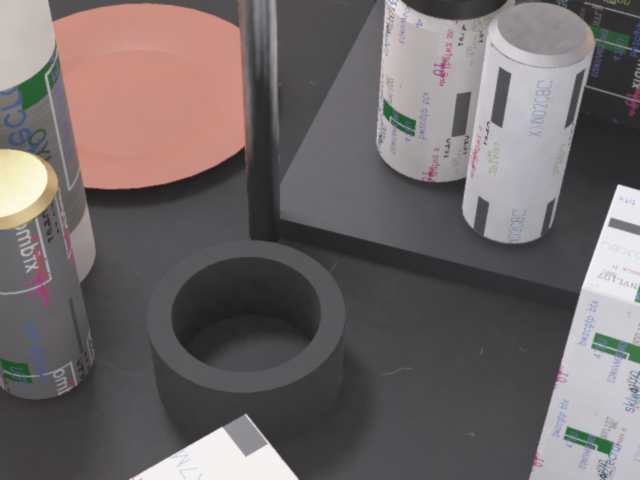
Pick the nearer of the plate near (150, 92) and the can near (525, 120). Answer: I'd say the can.
depth from camera for the point at (10, 254)
In m, please. Answer: The camera is 0.502 metres from the point at (10, 254).
checking depth order, the point at (154, 442) or the point at (115, 34) nearer the camera? Answer: Going with the point at (154, 442).
Measure how far the plate near (150, 92) and the can near (525, 120) are from each other. In m, please. Answer: ~0.288 metres
What's the range from the camera to the point at (410, 252) in m? Answer: It's about 0.641 metres away.
